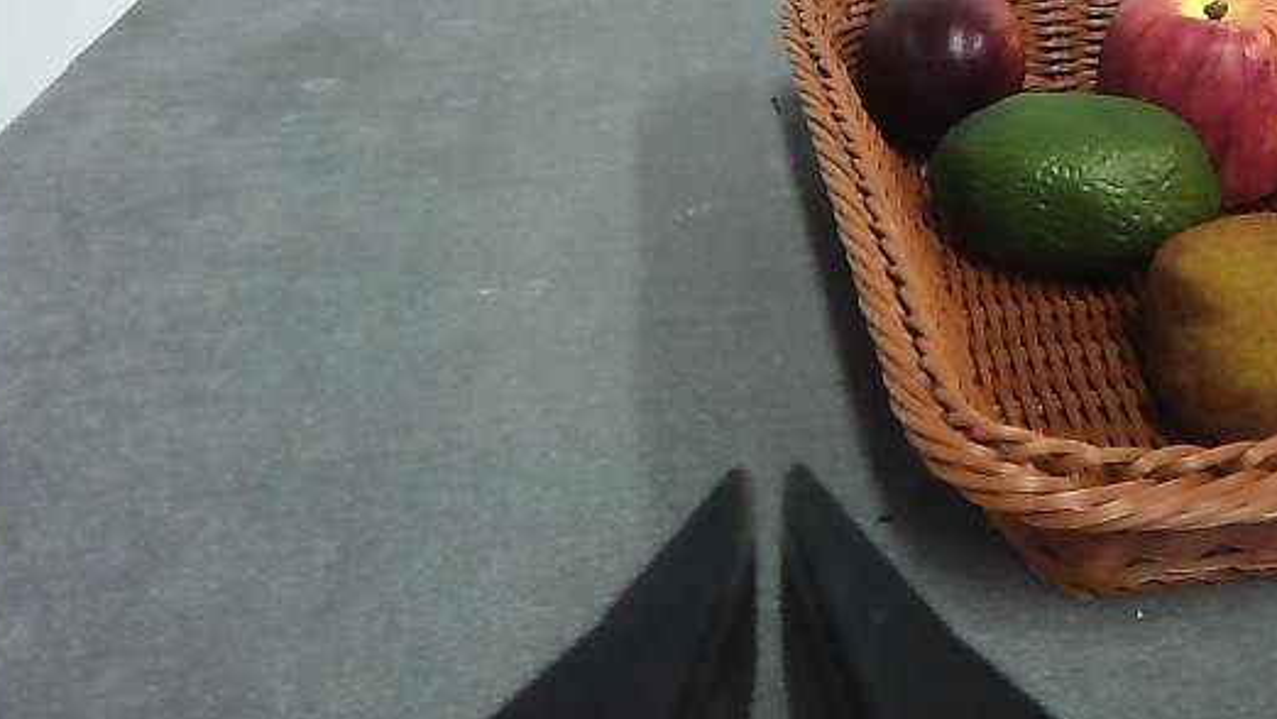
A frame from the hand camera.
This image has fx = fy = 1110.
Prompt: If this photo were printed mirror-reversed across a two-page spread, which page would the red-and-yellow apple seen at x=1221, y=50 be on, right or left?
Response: left

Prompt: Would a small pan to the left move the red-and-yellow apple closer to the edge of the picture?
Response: yes

